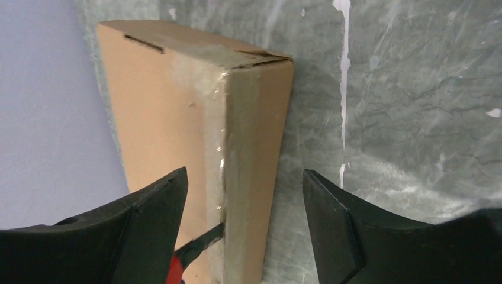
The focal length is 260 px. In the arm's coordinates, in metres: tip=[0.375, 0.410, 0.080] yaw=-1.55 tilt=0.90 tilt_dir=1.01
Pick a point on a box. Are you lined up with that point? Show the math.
Box: at (199, 86)
Spot straight below the gripper: (307, 142)
Error right in the image ≈ -0.031 m
Error up in the image ≈ 0.047 m
Image right, in the arm's axes = (cos(yaw), sin(yaw)) = (cos(-1.55), sin(-1.55)) = (0.021, -1.000)
Image up, in the arm's axes = (-sin(yaw), cos(yaw)) = (1.000, 0.021)
Move = error right * image right + error up * image up = -0.031 * (0.021, -1.000) + 0.047 * (1.000, 0.021) = (0.046, 0.032) m
Goal = tip + move = (0.375, 0.410) + (0.046, 0.032) = (0.421, 0.442) m
Length of the move = sqrt(0.046^2 + 0.032^2) = 0.056 m
Lined up (within 0.02 m)? 0.056 >= 0.02, so no
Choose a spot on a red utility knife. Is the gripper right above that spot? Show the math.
Red utility knife: at (187, 254)
Spot straight below the gripper: (307, 142)
Error right in the image ≈ -0.022 m
Error up in the image ≈ -0.058 m
Image right, in the arm's axes = (cos(yaw), sin(yaw)) = (cos(-1.55), sin(-1.55)) = (0.021, -1.000)
Image up, in the arm's axes = (-sin(yaw), cos(yaw)) = (1.000, 0.021)
Move = error right * image right + error up * image up = -0.022 * (0.021, -1.000) + (-0.058) * (1.000, 0.021) = (-0.058, 0.021) m
Goal = tip + move = (0.375, 0.410) + (-0.058, 0.021) = (0.317, 0.431) m
Length of the move = sqrt((-0.058)^2 + 0.021^2) = 0.062 m
Lined up (within 0.02 m)? 0.062 >= 0.02, so no
